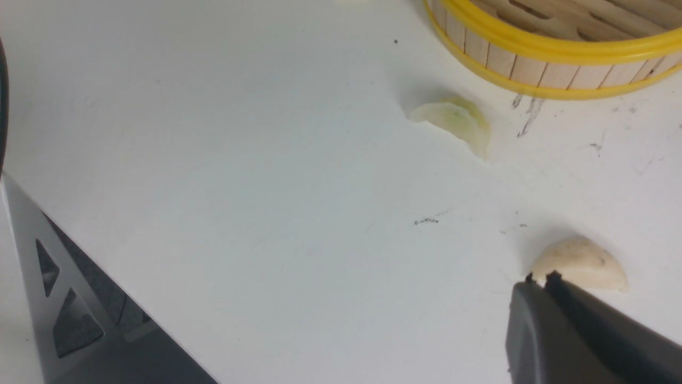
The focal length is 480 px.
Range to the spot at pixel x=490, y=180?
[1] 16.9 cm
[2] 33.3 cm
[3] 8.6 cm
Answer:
2
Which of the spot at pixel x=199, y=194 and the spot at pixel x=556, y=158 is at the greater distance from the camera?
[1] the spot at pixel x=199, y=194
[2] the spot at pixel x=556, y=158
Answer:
1
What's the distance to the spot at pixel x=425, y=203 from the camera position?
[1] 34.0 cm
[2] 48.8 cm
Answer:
1
